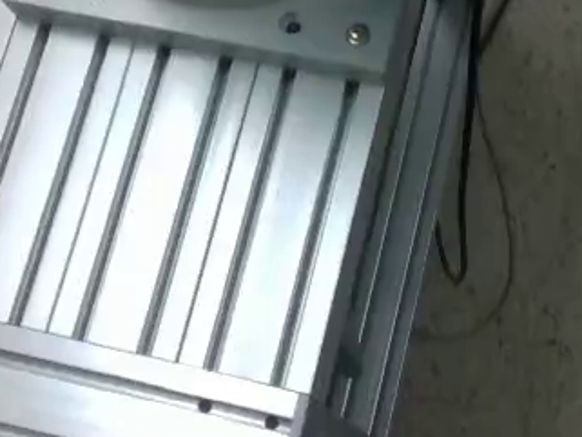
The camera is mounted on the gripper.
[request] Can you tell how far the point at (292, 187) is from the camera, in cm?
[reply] 48.7 centimeters.
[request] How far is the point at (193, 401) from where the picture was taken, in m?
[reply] 0.469 meters.
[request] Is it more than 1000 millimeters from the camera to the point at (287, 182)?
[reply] No.
